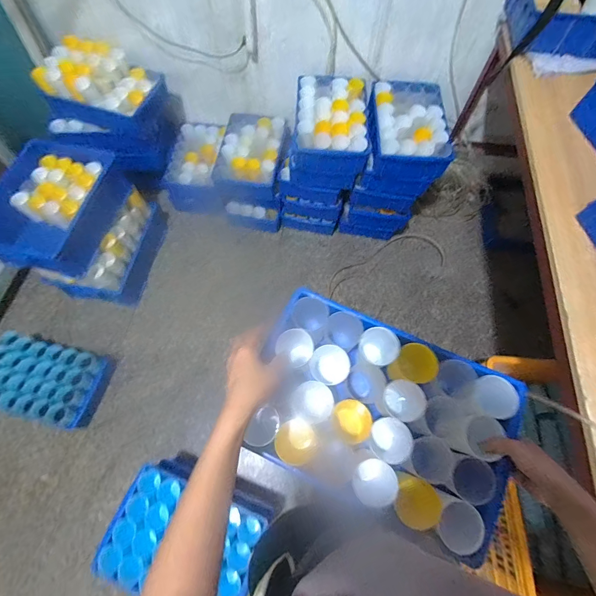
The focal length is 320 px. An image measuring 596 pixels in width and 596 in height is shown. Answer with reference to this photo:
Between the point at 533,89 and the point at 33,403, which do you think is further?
the point at 33,403

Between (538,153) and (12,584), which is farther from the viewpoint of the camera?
(12,584)

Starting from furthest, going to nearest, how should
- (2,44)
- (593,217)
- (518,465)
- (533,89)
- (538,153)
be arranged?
(2,44)
(533,89)
(538,153)
(593,217)
(518,465)

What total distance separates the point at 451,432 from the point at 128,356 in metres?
1.25

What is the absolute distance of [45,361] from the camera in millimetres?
1198

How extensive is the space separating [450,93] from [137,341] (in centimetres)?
166.2

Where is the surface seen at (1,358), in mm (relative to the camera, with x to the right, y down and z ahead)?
(-1108, 227, 1196)

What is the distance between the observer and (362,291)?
1.46 m

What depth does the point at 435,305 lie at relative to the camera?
57.73 inches

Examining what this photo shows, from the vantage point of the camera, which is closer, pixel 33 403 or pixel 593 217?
pixel 593 217

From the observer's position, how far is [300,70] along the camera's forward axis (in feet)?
4.43

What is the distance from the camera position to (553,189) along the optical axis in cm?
79.0

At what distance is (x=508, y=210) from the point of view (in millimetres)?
1561

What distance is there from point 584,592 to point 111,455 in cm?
134.1

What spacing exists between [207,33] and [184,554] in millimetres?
1685

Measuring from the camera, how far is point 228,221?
1558 mm

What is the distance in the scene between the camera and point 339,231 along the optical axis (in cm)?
157.5

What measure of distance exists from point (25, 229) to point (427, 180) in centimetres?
152.7

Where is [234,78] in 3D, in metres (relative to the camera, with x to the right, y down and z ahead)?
(-0.285, -0.991, 1.449)

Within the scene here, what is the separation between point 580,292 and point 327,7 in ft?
4.11

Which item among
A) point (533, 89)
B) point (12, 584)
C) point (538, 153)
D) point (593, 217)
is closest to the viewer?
point (593, 217)

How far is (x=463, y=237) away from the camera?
1593mm

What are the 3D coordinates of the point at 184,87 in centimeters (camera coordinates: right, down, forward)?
(-53.7, -99.8, 151.5)
